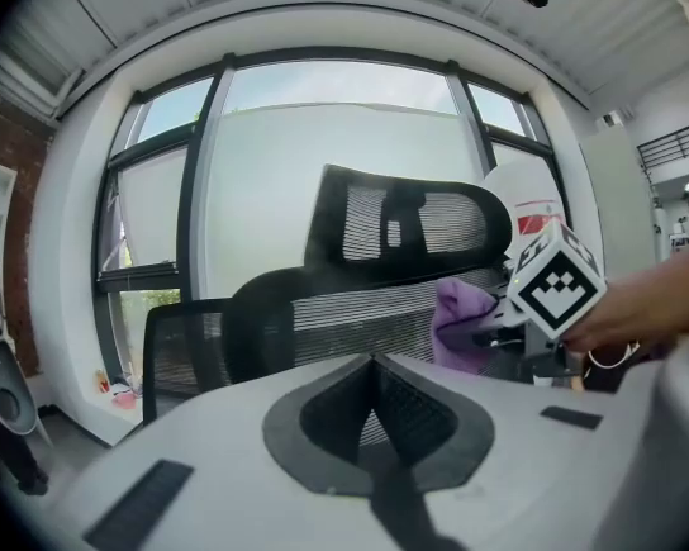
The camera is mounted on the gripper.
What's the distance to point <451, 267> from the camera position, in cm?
29.4
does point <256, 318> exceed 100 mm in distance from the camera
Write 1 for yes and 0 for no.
1
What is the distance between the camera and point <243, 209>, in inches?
35.9
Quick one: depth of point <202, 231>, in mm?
878
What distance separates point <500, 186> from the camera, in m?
0.469
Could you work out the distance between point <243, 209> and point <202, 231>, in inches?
9.9
